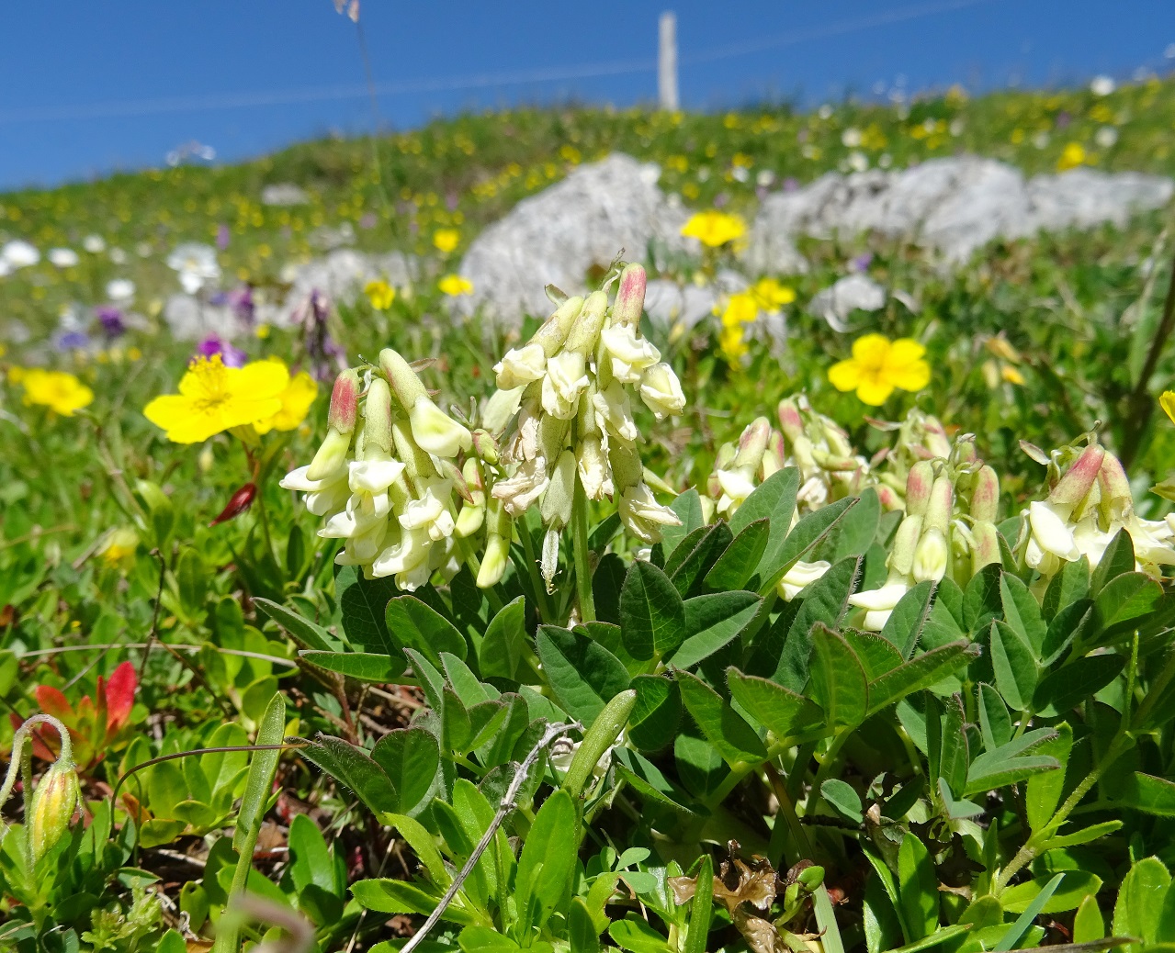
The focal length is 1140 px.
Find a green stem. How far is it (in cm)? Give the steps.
Location: (581, 553)
Edge pixels: (577, 473), (588, 621)
Apparent size = sqrt((588 - 577)^2 + (621 - 473)^2) = 148 px
Real size ≈ 1.9 cm
Depth = focal length * real size / apparent size = 1140 * 1.9 / 148 = 14.6 cm
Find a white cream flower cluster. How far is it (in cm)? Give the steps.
Location: (581, 413)
Edge pixels: (548, 582), (627, 265)
Apparent size = sqrt((627 - 548)^2 + (582 - 265)^2) = 327 px
Real size ≈ 4.0 cm
Depth = focal length * real size / apparent size = 1140 * 4.0 / 327 = 13.9 cm
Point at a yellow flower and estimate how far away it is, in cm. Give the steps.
Location: (219, 399)
Edge pixels: (148, 420), (288, 376)
Apparent size = sqrt((288 - 148)^2 + (420 - 376)^2) = 147 px
Real size ≈ 2.5 cm
Depth = focal length * real size / apparent size = 1140 * 2.5 / 147 = 19.4 cm
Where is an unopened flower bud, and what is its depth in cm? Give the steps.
Location: (51, 806)
Edge pixels: (34, 863), (66, 758)
Apparent size = sqrt((66 - 34)^2 + (863 - 758)^2) = 110 px
Real size ≈ 1.3 cm
Depth = focal length * real size / apparent size = 1140 * 1.3 / 110 = 13.5 cm
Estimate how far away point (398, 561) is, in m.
0.143
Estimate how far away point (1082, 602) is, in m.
0.148
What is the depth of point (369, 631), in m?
0.157
